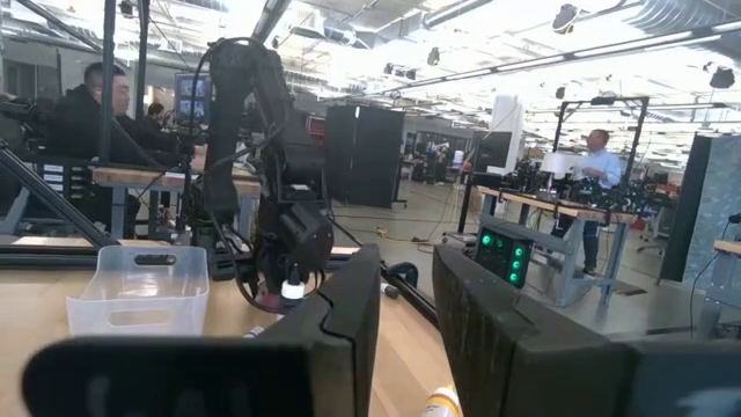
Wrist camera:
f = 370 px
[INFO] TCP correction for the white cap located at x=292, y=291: 4.6in to the left, 8.8in down
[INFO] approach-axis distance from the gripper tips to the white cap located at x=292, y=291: 13.1in
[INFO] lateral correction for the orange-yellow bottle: right
